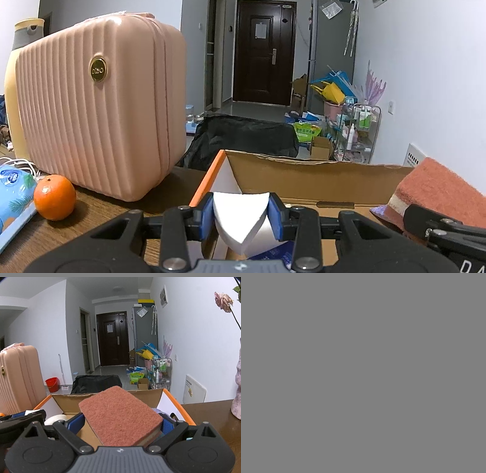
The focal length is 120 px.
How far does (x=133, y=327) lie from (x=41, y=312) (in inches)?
92.42

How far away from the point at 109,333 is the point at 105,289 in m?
1.80

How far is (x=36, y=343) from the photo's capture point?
2381 millimetres

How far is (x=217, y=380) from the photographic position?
608 millimetres

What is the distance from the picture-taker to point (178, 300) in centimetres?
109.8

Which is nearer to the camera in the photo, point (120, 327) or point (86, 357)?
point (86, 357)

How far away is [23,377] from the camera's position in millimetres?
265

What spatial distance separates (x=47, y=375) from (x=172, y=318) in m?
2.98

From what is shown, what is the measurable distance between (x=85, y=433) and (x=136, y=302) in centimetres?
470.1

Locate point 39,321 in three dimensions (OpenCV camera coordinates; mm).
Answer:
(-2031, -1407, 2212)

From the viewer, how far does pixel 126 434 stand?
95 mm

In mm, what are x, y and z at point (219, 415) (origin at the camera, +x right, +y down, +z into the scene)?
(297, 111, 240)

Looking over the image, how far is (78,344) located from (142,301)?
1.99m

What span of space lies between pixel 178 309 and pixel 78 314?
2652 millimetres

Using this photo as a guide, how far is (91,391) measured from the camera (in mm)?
1065

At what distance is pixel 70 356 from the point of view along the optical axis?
8.258 feet

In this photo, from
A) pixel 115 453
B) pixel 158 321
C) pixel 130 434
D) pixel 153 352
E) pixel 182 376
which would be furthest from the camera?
pixel 158 321

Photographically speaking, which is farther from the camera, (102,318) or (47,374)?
(102,318)

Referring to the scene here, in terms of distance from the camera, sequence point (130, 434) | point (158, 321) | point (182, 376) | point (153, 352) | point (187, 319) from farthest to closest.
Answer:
point (158, 321) → point (153, 352) → point (182, 376) → point (187, 319) → point (130, 434)

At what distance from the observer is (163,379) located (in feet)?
5.89

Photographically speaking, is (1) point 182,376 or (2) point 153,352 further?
(2) point 153,352

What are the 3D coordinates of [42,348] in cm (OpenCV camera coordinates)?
(-191.4, -70.5, 240.7)

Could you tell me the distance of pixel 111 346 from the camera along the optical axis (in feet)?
14.83
